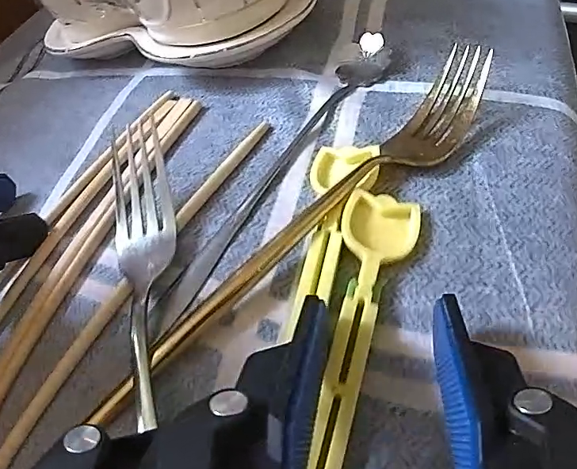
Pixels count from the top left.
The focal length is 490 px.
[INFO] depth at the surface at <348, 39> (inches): 9.2
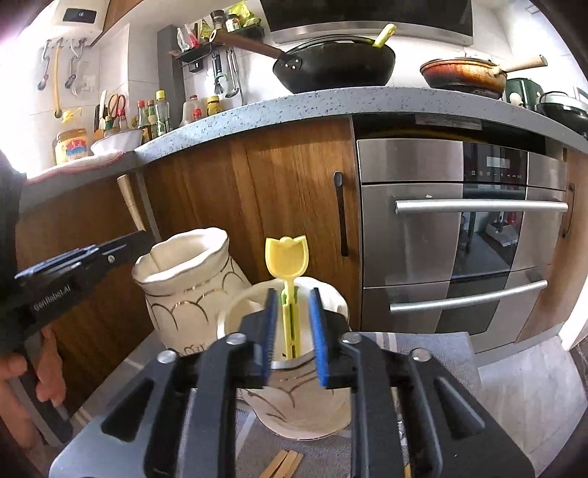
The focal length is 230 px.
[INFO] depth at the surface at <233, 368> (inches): 2.6
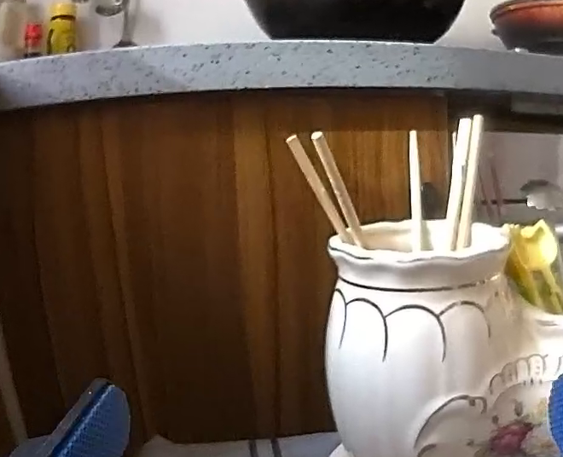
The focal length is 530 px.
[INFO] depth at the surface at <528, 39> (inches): 33.1
